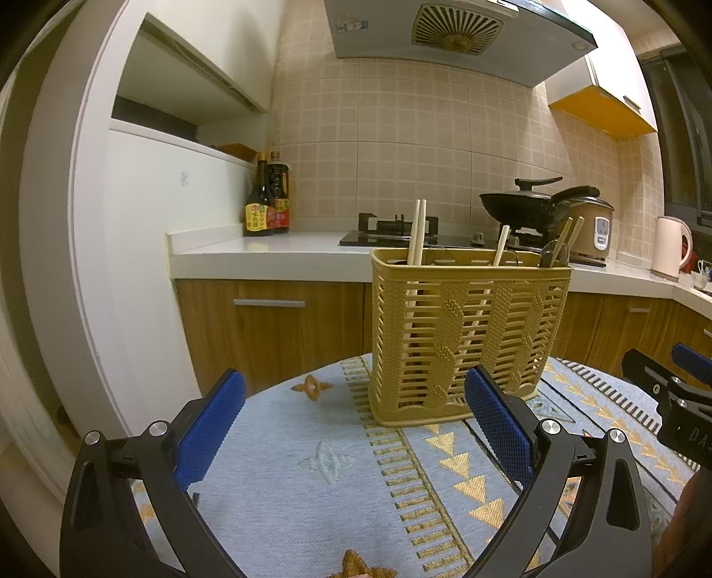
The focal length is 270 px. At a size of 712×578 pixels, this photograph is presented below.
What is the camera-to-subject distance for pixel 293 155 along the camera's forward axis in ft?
3.081

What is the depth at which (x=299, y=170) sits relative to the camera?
957mm

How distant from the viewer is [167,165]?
41.0 centimetres

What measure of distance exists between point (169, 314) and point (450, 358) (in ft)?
1.759

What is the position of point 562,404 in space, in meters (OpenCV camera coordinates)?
(0.226, 0.120, 0.219)

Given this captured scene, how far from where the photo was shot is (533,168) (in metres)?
0.900

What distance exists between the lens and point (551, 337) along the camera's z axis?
0.706 ft

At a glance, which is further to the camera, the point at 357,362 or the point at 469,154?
the point at 469,154

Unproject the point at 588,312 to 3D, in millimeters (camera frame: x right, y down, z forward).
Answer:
(557, 42, 478)

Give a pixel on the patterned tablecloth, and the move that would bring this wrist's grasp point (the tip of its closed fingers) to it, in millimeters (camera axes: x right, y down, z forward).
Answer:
[337,463], offset (-14, 97, 55)

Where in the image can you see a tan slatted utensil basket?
(467, 337)

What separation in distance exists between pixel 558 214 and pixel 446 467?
76.7cm

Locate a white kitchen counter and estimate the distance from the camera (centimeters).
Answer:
[266, 253], 45.5 centimeters

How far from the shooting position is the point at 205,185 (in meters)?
0.572

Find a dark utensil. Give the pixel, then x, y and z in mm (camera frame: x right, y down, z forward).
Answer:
[554, 255], at (168, -33, 185)

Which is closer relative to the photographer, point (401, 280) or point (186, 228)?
point (401, 280)

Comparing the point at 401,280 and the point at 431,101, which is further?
the point at 431,101

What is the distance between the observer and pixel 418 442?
205mm

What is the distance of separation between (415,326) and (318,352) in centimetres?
35.3

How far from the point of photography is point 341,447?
7.96 inches

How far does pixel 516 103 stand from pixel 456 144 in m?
0.400
